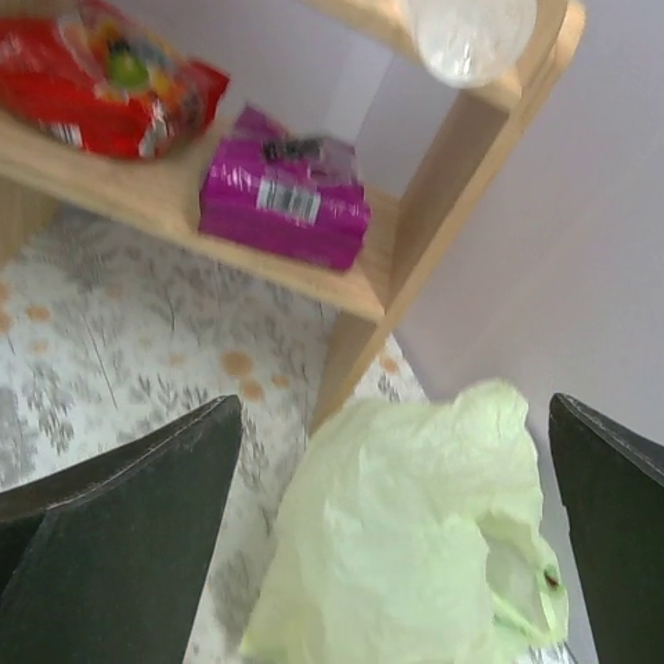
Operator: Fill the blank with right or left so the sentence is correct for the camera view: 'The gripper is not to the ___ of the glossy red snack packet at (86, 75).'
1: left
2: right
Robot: 1: left
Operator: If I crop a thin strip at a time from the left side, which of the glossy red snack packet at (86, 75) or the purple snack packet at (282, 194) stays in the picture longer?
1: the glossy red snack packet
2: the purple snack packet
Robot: 2: the purple snack packet
